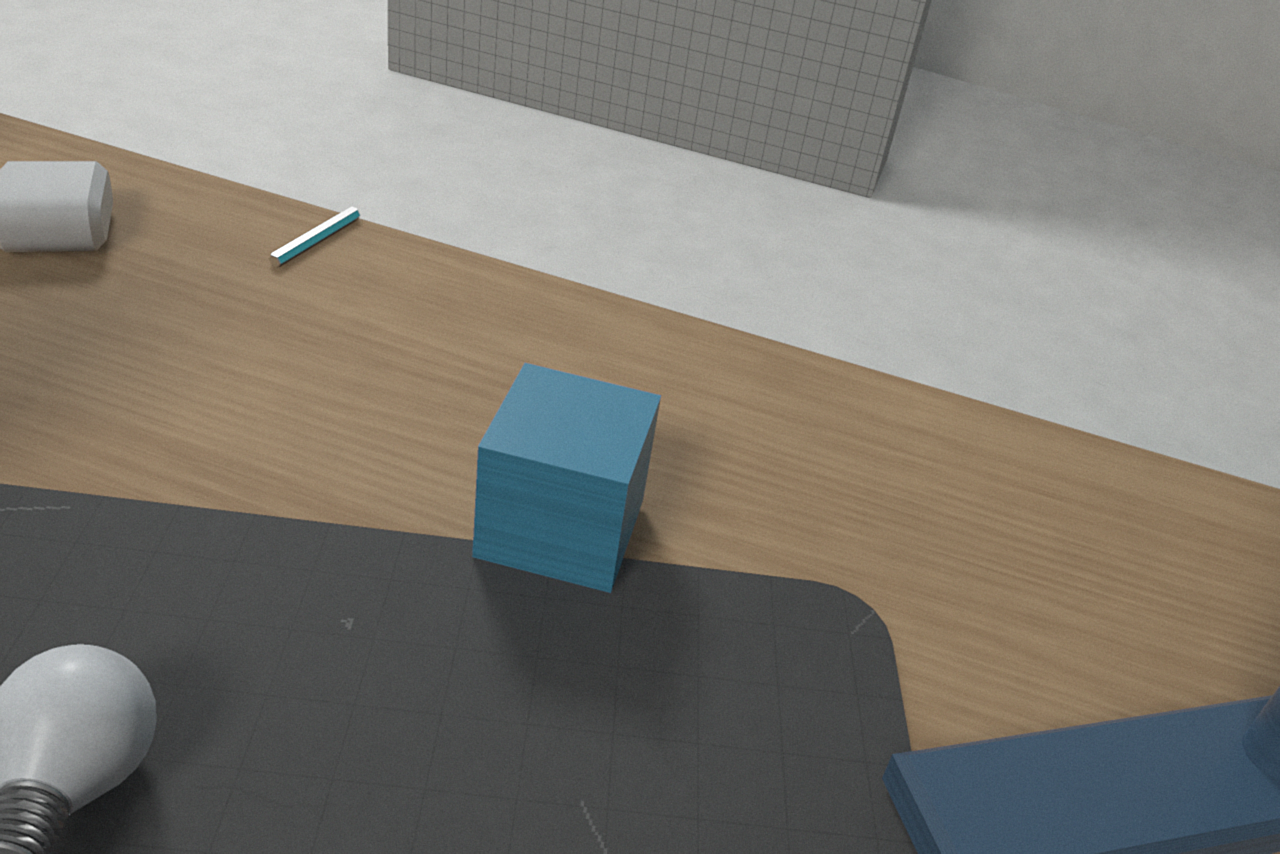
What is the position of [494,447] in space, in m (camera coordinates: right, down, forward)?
(-0.031, 0.004, 0.247)

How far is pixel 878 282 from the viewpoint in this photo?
168.9 centimetres

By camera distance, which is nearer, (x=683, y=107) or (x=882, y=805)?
(x=882, y=805)

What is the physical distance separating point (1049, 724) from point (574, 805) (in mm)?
107

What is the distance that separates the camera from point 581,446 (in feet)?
0.825

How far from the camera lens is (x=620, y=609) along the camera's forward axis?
261 millimetres

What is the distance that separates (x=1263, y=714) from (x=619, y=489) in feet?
0.451

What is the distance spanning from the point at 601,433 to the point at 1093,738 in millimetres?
120

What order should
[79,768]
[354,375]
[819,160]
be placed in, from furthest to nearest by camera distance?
[819,160]
[354,375]
[79,768]

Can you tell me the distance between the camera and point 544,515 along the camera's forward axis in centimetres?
25.5

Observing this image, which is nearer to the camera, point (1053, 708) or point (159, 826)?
point (159, 826)

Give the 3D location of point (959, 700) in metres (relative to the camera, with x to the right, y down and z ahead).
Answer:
(0.071, 0.060, 0.255)

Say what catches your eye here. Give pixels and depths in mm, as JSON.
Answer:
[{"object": "cube", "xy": [563, 476], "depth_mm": 247}]

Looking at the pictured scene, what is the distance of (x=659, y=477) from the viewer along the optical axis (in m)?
0.301

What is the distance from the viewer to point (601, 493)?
0.247 m

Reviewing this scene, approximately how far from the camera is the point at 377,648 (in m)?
0.243

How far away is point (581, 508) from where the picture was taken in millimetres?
251

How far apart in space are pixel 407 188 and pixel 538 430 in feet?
5.100
